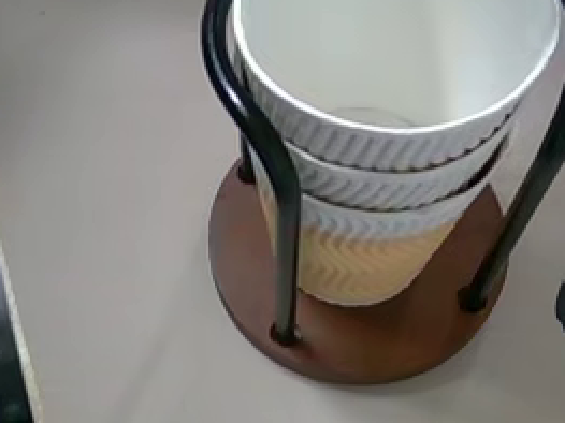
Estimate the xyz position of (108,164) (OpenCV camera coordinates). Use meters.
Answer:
(-0.067, -0.018, 0.323)

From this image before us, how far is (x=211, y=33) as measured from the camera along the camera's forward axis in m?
0.200

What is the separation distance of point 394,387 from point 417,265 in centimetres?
4.9

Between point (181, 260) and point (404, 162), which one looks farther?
point (181, 260)

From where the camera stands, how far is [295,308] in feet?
0.871

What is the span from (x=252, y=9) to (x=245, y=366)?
0.135 m

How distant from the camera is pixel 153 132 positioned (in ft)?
1.084

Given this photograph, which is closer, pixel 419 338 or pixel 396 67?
pixel 396 67

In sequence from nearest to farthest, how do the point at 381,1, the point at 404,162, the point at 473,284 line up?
the point at 404,162 → the point at 381,1 → the point at 473,284

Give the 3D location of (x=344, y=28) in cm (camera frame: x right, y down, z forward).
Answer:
(1.7, -5.0, 23.5)

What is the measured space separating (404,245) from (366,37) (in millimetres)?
58

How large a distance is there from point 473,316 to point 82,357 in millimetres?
134

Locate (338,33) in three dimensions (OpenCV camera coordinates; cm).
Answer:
(1.5, -4.9, 23.5)

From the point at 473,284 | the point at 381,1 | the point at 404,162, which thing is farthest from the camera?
the point at 473,284

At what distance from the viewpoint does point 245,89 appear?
19.5 centimetres

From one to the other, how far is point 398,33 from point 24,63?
17.4 centimetres

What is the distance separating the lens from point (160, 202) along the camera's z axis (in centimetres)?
31.7

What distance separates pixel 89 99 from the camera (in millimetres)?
336

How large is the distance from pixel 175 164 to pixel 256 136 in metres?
0.136

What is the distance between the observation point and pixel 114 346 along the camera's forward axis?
0.291m

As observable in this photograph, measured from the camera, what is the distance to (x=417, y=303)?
0.295m

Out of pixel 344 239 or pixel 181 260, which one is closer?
pixel 344 239

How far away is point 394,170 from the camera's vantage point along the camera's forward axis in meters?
0.193
